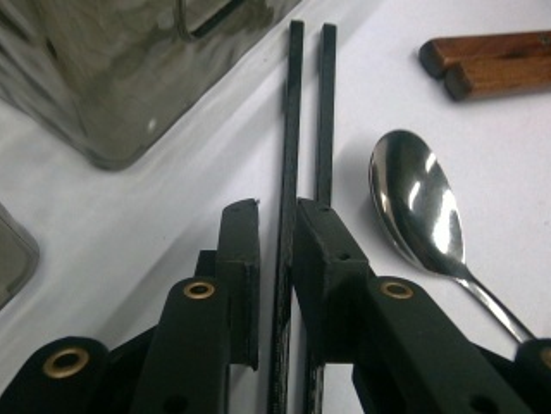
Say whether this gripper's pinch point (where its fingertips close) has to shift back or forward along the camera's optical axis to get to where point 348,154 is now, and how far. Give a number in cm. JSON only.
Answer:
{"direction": "forward", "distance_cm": 3.1}

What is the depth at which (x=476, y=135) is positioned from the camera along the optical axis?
0.537 feet

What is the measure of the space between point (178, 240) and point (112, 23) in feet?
0.21

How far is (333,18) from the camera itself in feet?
0.59

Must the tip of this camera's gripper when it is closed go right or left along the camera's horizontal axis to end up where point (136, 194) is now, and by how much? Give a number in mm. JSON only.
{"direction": "left", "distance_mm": 45}

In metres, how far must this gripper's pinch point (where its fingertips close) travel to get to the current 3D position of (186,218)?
0.03

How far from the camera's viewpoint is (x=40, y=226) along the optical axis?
0.11 m

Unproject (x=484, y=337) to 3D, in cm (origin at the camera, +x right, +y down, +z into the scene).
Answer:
(6.6, 4.1, 12.4)

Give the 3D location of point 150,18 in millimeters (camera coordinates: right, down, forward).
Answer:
(-30, -46, 88)

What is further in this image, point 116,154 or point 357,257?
point 116,154

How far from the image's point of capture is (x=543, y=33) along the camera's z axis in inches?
7.41

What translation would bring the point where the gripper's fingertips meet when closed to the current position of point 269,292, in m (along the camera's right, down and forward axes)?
(-0.001, 0.017, -0.009)

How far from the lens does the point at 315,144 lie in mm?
144

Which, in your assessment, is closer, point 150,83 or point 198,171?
point 150,83

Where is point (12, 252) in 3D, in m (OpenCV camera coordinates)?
(-0.066, 0.012, 0.088)

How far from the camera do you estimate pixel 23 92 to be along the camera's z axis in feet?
0.35

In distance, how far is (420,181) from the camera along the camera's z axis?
0.400 feet

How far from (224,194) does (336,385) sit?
68 mm

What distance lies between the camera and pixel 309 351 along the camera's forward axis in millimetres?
109

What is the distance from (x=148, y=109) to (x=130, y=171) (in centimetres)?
2.4

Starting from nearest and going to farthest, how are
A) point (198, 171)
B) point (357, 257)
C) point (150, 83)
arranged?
point (357, 257) → point (150, 83) → point (198, 171)

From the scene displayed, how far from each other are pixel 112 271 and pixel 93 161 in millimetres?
38

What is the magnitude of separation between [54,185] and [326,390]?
0.341ft

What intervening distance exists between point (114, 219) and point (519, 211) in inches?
5.82

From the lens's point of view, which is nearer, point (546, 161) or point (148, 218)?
point (148, 218)

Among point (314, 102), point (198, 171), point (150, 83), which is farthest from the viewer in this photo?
point (314, 102)

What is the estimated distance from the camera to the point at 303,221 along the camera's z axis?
0.299 feet
